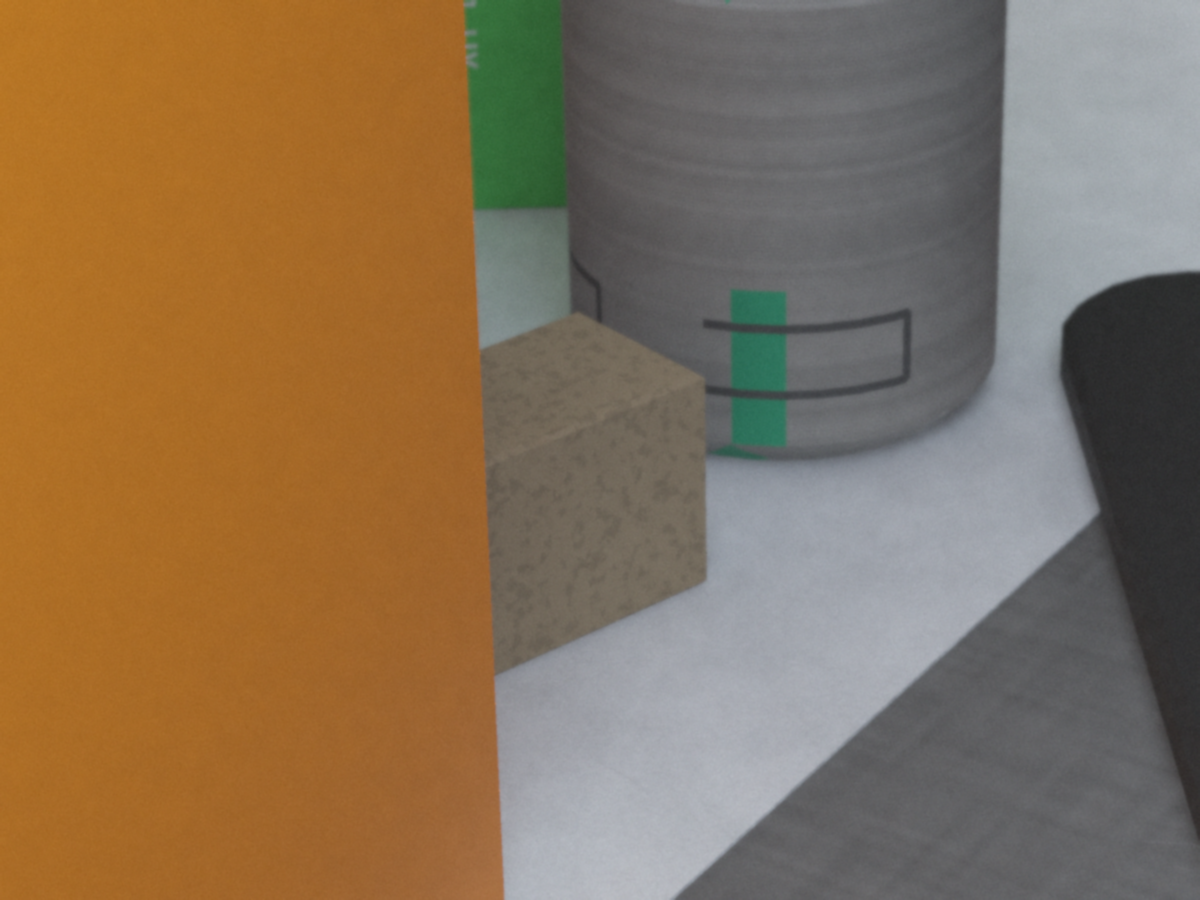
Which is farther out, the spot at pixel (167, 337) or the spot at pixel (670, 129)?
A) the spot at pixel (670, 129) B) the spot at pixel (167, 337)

A

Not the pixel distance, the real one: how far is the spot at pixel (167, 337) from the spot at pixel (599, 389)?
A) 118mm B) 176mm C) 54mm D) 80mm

B

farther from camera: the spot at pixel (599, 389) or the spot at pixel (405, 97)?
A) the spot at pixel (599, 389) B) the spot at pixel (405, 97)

A

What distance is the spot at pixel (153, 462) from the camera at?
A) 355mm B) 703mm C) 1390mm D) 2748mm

A

